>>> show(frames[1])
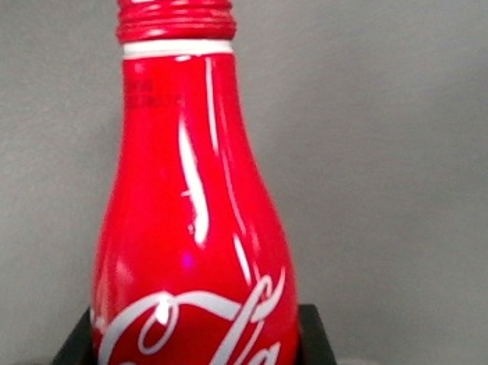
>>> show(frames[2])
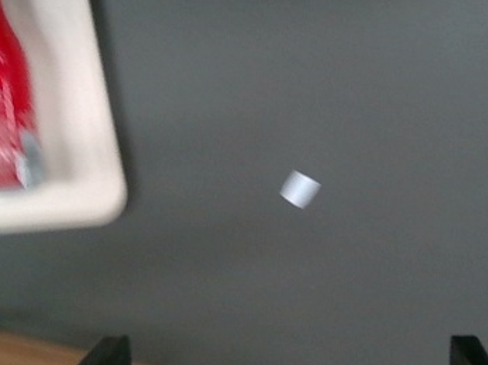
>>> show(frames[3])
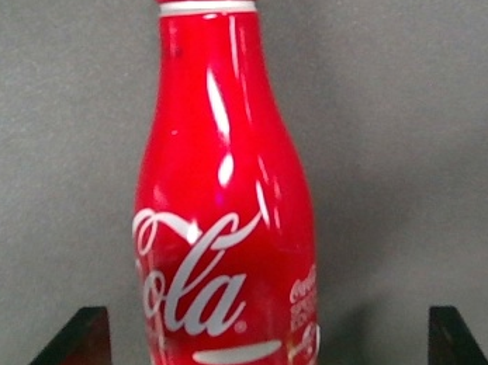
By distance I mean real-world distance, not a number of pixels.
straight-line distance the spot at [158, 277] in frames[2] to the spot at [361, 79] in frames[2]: 27.1 cm
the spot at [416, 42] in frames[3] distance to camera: 16.8 cm
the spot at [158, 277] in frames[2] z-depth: 54.4 cm
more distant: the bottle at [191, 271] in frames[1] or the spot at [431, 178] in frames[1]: The spot at [431, 178] in frames[1]
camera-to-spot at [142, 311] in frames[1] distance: 11.5 cm
